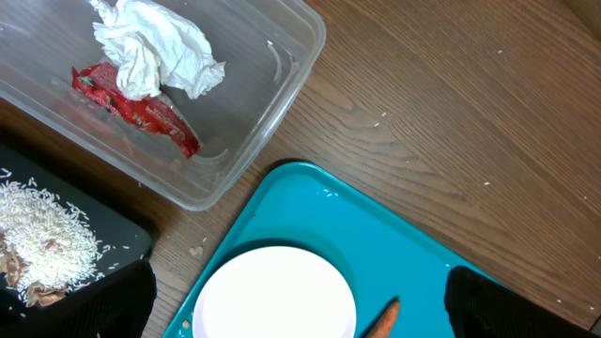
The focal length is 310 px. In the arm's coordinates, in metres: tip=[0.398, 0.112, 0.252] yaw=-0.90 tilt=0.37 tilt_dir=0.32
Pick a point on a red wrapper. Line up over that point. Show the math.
Red wrapper: at (148, 113)
Going straight down, the gripper lands at: (270, 176)
Error right in the image ≈ -0.119 m
Error up in the image ≈ 0.066 m
Image right, in the arm's axes = (cos(yaw), sin(yaw)) = (cos(-0.90), sin(-0.90)) = (0.622, -0.783)
Image up, in the arm's axes = (-sin(yaw), cos(yaw)) = (0.783, 0.622)
Move = error right × image right + error up × image up = -0.119 × (0.622, -0.783) + 0.066 × (0.783, 0.622) = (-0.022, 0.134) m
Goal = tip + move = (0.398, 0.112) + (-0.022, 0.134) = (0.376, 0.246) m
Length of the move = √((-0.022)² + 0.134²) = 0.136 m
Lined up before the move (within 0.02 m)? 0.136 ≥ 0.02, so no
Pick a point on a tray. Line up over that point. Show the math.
Tray: at (307, 212)
Going straight down, the gripper lands at: (270, 176)
Error right in the image ≈ 0.043 m
Error up in the image ≈ -0.044 m
Image right, in the arm's axes = (cos(yaw), sin(yaw)) = (cos(-0.90), sin(-0.90)) = (0.622, -0.783)
Image up, in the arm's axes = (-sin(yaw), cos(yaw)) = (0.783, 0.622)
Move = error right × image right + error up × image up = 0.043 × (0.622, -0.783) + (-0.044) × (0.783, 0.622) = (-0.008, -0.061) m
Goal = tip + move = (0.398, 0.112) + (-0.008, -0.061) = (0.390, 0.051) m
Length of the move = √((-0.008)² + (-0.061)²) = 0.062 m
Lined up before the move (within 0.02 m)? 0.062 ≥ 0.02, so no
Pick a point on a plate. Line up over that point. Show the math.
Plate: at (276, 295)
Going straight down, the gripper lands at: (270, 176)
Error right in the image ≈ 0.006 m
Error up in the image ≈ -0.142 m
Image right, in the arm's axes = (cos(yaw), sin(yaw)) = (cos(-0.90), sin(-0.90)) = (0.622, -0.783)
Image up, in the arm's axes = (-sin(yaw), cos(yaw)) = (0.783, 0.622)
Move = error right × image right + error up × image up = 0.006 × (0.622, -0.783) + (-0.142) × (0.783, 0.622) = (-0.107, -0.093) m
Goal = tip + move = (0.398, 0.112) + (-0.107, -0.093) = (0.291, 0.019) m
Length of the move = √((-0.107)² + (-0.093)²) = 0.142 m
Lined up before the move (within 0.02 m)? 0.142 ≥ 0.02, so no
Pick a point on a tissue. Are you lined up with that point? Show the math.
Tissue: at (155, 45)
Going straight down, the gripper lands at: (270, 176)
Error right in the image ≈ -0.108 m
Error up in the image ≈ 0.126 m
Image right, in the arm's axes = (cos(yaw), sin(yaw)) = (cos(-0.90), sin(-0.90)) = (0.622, -0.783)
Image up, in the arm's axes = (-sin(yaw), cos(yaw)) = (0.783, 0.622)
Move = error right × image right + error up × image up = -0.108 × (0.622, -0.783) + 0.126 × (0.783, 0.622) = (0.031, 0.163) m
Goal = tip + move = (0.398, 0.112) + (0.031, 0.163) = (0.429, 0.275) m
Length of the move = √(0.031² + 0.163²) = 0.166 m
Lined up (within 0.02 m)? 0.166 ≥ 0.02, so no
